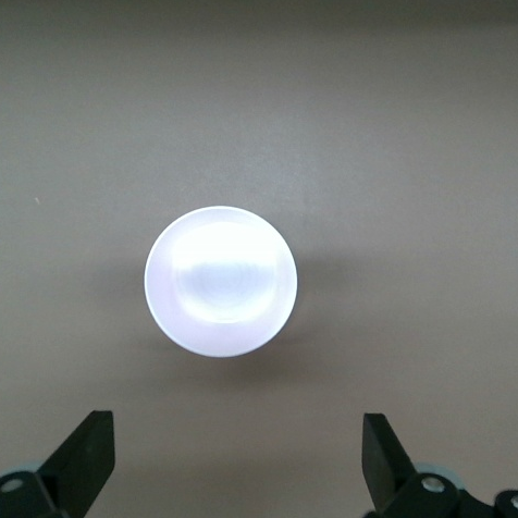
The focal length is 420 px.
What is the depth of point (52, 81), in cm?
35.3
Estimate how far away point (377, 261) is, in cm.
37.8
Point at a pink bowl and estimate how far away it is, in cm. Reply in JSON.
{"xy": [221, 281], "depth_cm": 37.3}
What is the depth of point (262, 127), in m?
0.365
